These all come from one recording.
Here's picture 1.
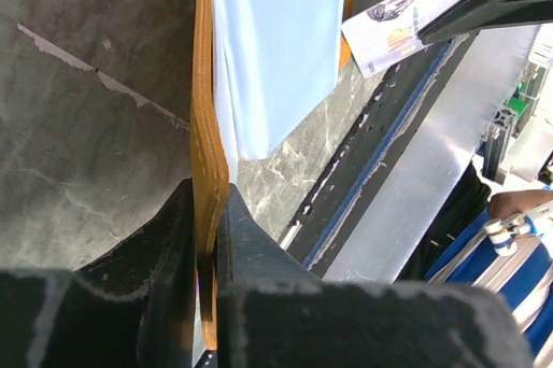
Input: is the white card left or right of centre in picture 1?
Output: right
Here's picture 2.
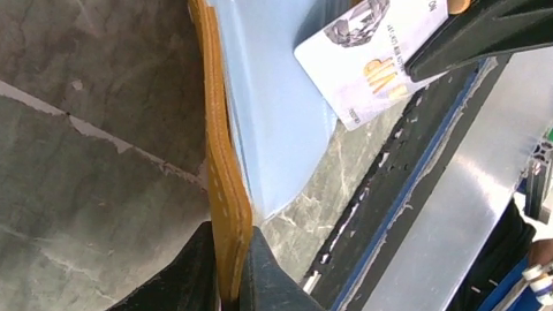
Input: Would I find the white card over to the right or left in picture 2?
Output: right
